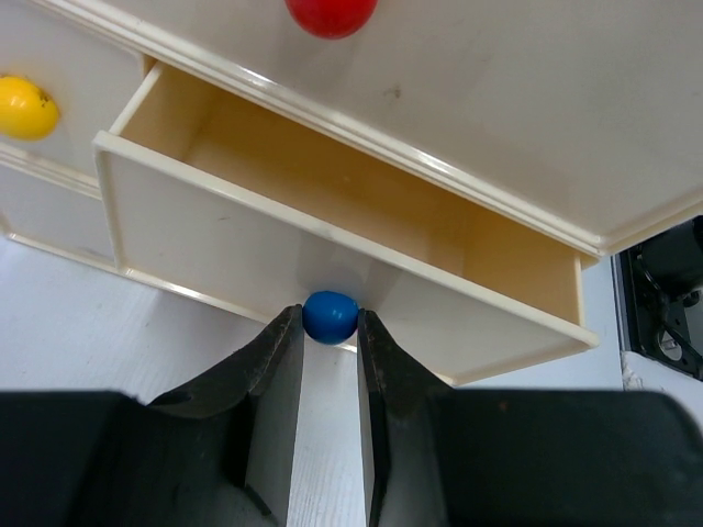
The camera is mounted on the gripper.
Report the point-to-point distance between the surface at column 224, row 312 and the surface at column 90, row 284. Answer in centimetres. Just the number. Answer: 7.0
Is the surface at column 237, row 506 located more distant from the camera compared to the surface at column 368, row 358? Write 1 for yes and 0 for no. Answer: 0
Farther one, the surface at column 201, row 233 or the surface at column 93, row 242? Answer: surface at column 93, row 242
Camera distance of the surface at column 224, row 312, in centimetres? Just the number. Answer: 24.6
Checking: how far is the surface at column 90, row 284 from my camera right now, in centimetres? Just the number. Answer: 22.4
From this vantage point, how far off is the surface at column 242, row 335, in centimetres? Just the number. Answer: 24.5
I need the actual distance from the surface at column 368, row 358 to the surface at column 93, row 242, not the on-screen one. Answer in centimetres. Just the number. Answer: 19.3
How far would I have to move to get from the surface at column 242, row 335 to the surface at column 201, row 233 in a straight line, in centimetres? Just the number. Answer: 13.4
